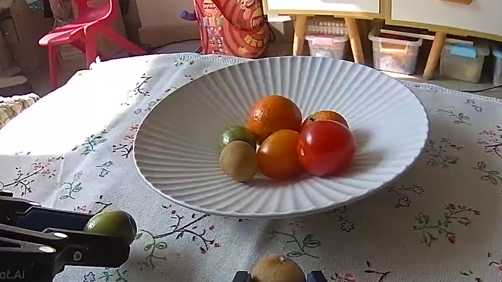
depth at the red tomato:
22.4 cm.
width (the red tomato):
3.6 cm.
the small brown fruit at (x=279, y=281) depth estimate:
12.7 cm.
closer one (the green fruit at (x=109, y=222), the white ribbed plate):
The green fruit.
